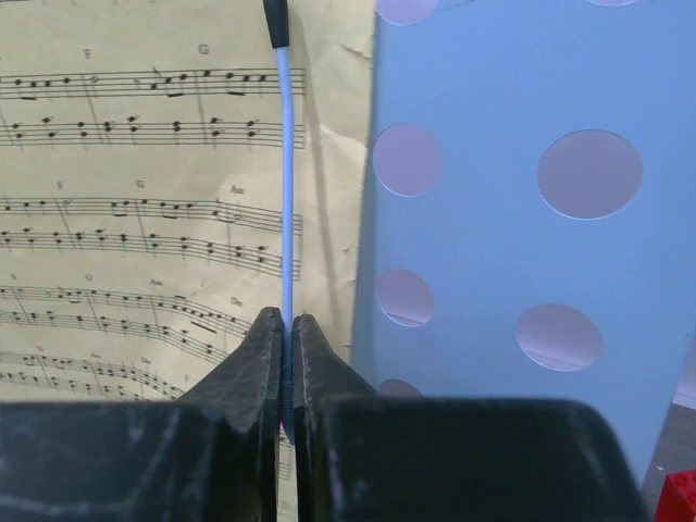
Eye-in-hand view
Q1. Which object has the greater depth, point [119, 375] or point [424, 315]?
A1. point [119, 375]

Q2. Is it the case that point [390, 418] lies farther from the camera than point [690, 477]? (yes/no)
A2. no

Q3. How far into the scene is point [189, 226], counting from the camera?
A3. 16.7 centimeters

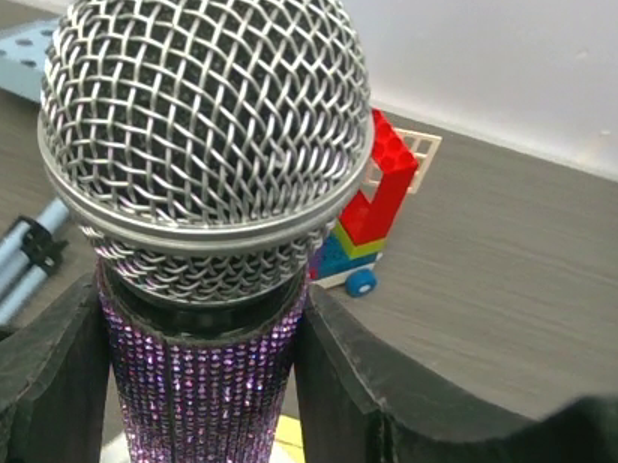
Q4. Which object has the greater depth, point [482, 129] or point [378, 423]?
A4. point [482, 129]

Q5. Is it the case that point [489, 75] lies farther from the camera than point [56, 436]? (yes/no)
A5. yes

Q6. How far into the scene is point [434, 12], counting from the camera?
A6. 71.0 centimeters

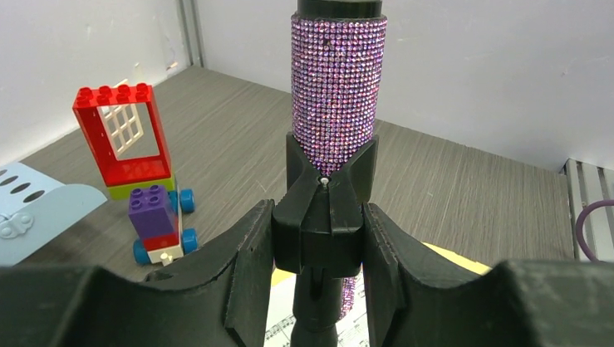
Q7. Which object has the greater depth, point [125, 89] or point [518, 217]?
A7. point [518, 217]

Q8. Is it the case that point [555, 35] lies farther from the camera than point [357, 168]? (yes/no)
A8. yes

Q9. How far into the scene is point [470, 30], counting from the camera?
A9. 50.4 centimeters

